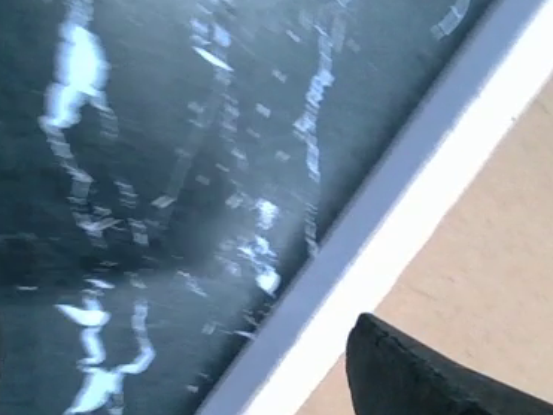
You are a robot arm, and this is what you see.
does the camera sit more than 0.5 m from the point at <337, 114>
(yes/no)

no

So how far away from us is the point at <155, 273> in this picture? Roughly is fine.

0.19 m

From the camera's point of view, which is nearer: the point at <500, 244> or the point at <11, 76>?

the point at <11, 76>

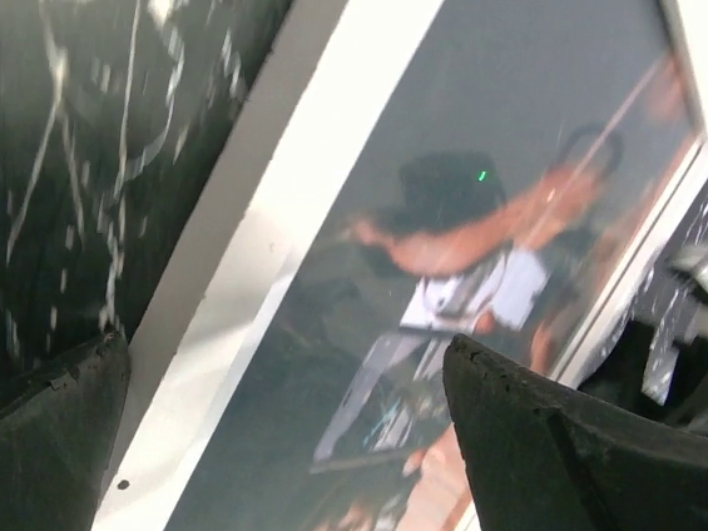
does the camera sit more than 0.2 m from the point at <618, 336>
(yes/no)

yes

So how far away from us is the point at <416, 472> in this picture? Roughly is fine.

0.30 m

From the camera's point of view, which is nearer: the point at <64, 477> or the point at <290, 456>?

the point at <64, 477>

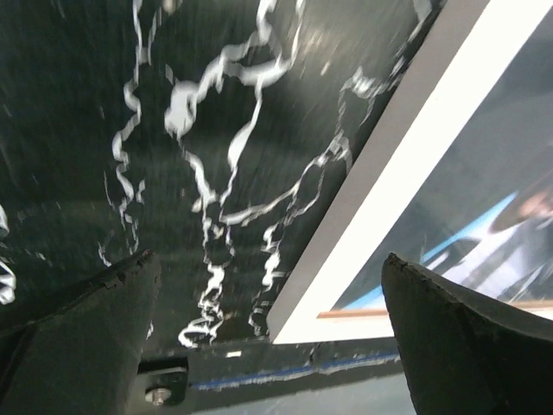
does the camera sit more than 0.09 m from the point at <136, 245>
(yes/no)

yes

So how far away from us is the point at <448, 253> in this picture? Roughly is fine.

0.25 m

From the camera's point of view, which is nearer: the point at <285, 350> or the point at <211, 41>?

the point at <211, 41>

